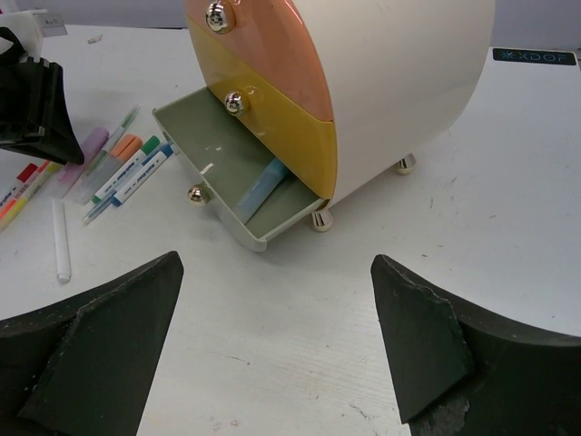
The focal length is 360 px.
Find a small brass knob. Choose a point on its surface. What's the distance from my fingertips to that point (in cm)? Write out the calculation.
Where the fingertips would meet: at (275, 263), depth ≈ 14.9 cm
Small brass knob: at (221, 18), depth ≈ 25.0 cm
Ahead = object depth - fingertip depth = 25.0 - 14.9 = 10.1 cm
Right of the fingertips ≈ -4.3 cm
Down from the fingertips ≈ -16.2 cm
Total distance = √(ahead² + right² + down²) = √(10.1² + (-4.3)² + (-16.2)²) = 19.6 cm
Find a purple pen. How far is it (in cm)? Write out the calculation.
Pixel: (69, 174)
Edges: (53, 195), (104, 129)
Apparent size = √((104 - 53)² + (195 - 129)²) = 83 px
True size ≈ 11.4 cm
Distance = focal length · true size / apparent size = 360 · 11.4 / 83 = 49.4 cm
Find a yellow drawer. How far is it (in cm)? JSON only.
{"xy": [303, 141], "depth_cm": 26.7}
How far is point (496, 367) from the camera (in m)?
0.06
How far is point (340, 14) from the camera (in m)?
0.21
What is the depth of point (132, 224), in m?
0.42
